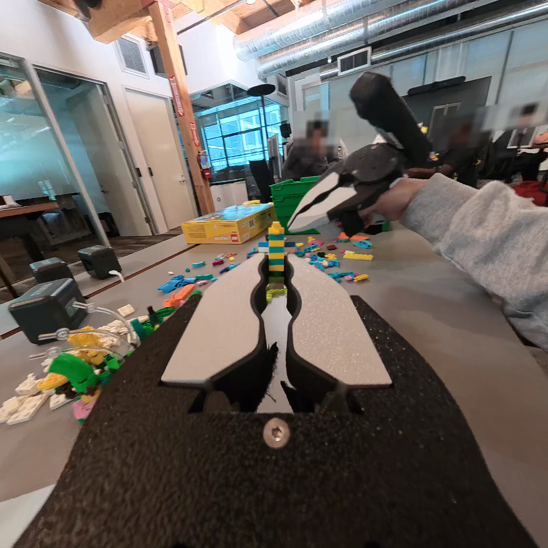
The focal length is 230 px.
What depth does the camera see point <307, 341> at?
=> ~7.5 centimetres
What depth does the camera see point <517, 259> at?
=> ~21.1 centimetres
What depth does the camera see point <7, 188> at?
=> ~270.3 centimetres
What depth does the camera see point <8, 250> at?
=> ~274.0 centimetres
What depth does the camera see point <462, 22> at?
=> ~423.7 centimetres
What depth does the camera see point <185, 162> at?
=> ~499.2 centimetres
